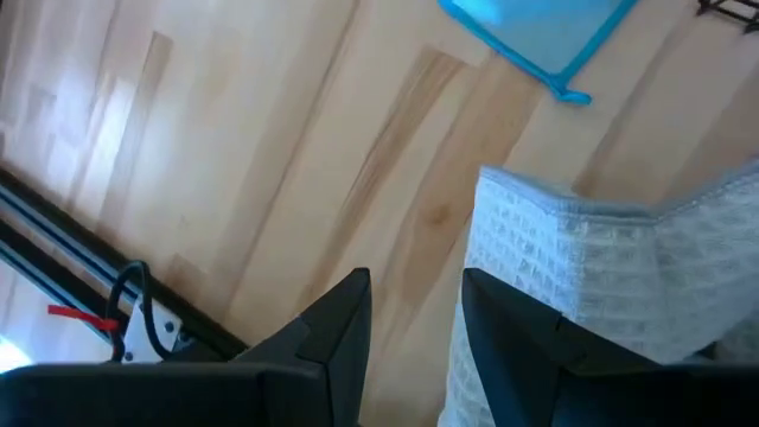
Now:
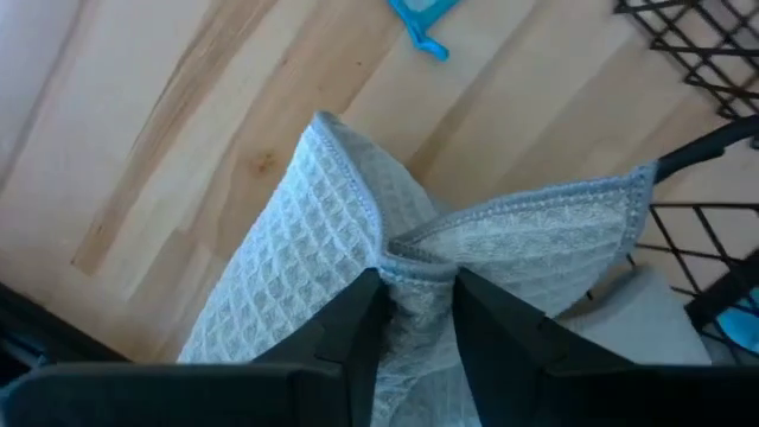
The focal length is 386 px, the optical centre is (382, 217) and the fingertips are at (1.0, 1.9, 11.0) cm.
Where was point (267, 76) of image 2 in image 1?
[438, 145]
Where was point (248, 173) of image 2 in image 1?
[427, 228]
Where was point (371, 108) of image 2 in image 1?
[527, 154]
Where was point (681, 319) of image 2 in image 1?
out of view
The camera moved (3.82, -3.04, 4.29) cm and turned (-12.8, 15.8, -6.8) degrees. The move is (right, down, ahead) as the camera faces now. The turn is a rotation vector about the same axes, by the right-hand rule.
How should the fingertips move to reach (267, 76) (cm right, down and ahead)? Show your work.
Same point in image 1: (438, 145)
Lens distortion: small
Without the rotation = (438, 145) rotated by (12.8, -15.8, 6.8) degrees = (345, 52)
Parallax in x = 345 - 267 = 78 px
Pixels from centre = 345 - 382 = -37 px
Depth = (focal length * move right - pixels from centre * move ahead) / parallax = (386 * 3.82 - (-37) * 4.29) / 78 = (1474.52 - (-158.73)) / 78 = 1633.25 / 78 = 20.9 cm
Right of the camera = (x - centre x) * depth / focal length = (267 - 382) * 20.9 / 386 = -6.2 cm
Down from the camera = (y - centre y) * depth / focal length = (76 - 217) * 20.9 / 386 = -7.6 cm
From the fingertips = (right, down, depth) - fingertips = (-6.2, -7.6, 20.9) - (1.0, 1.9, 11.0) = (-7.2, -9.5, 9.9) cm
Between the fingers? no
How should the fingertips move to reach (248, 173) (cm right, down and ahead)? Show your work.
Same point in image 1: (427, 228)
Lens distortion: small
Without the rotation = (427, 228) rotated by (12.8, -15.8, 6.8) degrees = (323, 139)
Parallax in x = 323 - 248 = 75 px
Pixels from centre = 323 - 382 = -59 px
Depth = (focal length * move right - pixels from centre * move ahead) / parallax = (386 * 3.82 - (-59) * 4.29) / 75 = (1474.52 - (-253.11)) / 75 = 1727.63 / 75 = 23.0 cm
Right of the camera = (x - centre x) * depth / focal length = (248 - 382) * 23.0 / 386 = -8.0 cm
Down from the camera = (y - centre y) * depth / focal length = (173 - 217) * 23.0 / 386 = -2.6 cm
From the fingertips = (right, down, depth) - fingertips = (-8.0, -2.6, 23.0) - (1.0, 1.9, 11.0) = (-9.0, -4.5, 12.0) cm
Between the fingers? no
